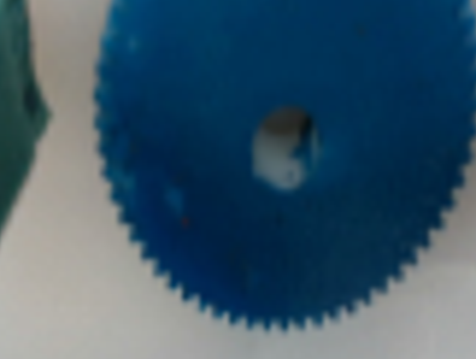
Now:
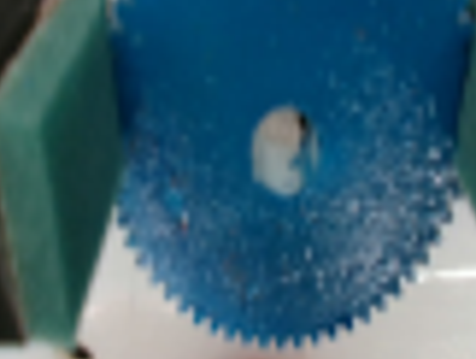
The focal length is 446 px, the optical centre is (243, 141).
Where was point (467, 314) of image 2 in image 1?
out of view
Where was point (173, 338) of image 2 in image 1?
out of view
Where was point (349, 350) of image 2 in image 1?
out of view
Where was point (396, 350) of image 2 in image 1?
out of view
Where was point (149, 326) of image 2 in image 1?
out of view
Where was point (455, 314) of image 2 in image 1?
out of view
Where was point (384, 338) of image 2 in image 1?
out of view
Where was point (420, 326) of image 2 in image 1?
out of view
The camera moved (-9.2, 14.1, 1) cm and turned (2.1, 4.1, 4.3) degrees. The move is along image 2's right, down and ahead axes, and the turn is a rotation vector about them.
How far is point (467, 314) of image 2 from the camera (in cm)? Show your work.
Same point in image 1: out of view, so can't triangulate
Depth by eye ≈ 41.1 cm
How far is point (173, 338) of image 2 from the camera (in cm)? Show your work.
Same point in image 1: out of view, so can't triangulate
Depth by eye ≈ 41.0 cm
